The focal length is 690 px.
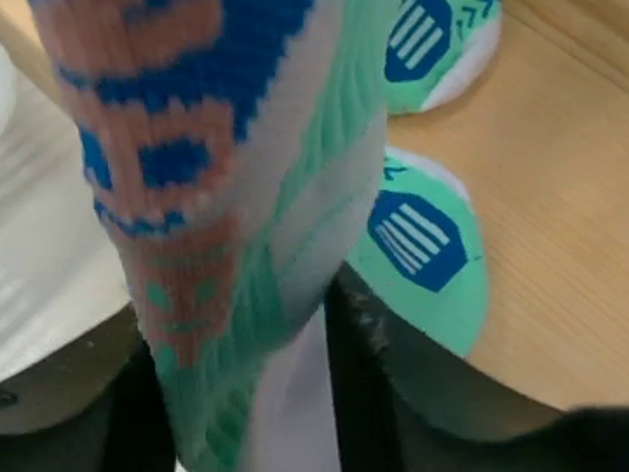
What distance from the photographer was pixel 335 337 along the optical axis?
0.14 m

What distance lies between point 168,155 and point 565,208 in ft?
0.99

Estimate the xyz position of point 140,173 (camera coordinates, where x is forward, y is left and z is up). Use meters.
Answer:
(0.072, 0.019, 0.007)

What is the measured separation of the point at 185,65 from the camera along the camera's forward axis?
0.06 m

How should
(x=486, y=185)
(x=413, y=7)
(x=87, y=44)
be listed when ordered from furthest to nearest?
1. (x=486, y=185)
2. (x=413, y=7)
3. (x=87, y=44)

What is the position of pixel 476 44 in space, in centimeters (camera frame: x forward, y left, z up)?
(33.3, -7.9, 9.4)

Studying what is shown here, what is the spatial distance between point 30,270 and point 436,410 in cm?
26.7

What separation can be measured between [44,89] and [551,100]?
0.873 ft

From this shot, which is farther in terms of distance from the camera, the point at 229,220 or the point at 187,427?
the point at 187,427

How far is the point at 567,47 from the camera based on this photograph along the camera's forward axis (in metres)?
0.38

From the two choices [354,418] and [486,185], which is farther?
[486,185]

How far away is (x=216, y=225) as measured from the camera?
0.08m

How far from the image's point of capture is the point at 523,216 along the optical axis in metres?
0.33

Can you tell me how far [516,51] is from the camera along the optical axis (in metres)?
0.38

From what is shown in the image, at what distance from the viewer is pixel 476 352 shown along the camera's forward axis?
0.993 feet

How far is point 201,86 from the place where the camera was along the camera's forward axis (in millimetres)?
65

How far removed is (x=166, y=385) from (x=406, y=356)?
0.04 m

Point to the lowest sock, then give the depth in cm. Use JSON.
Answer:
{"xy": [223, 70], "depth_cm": 6.6}
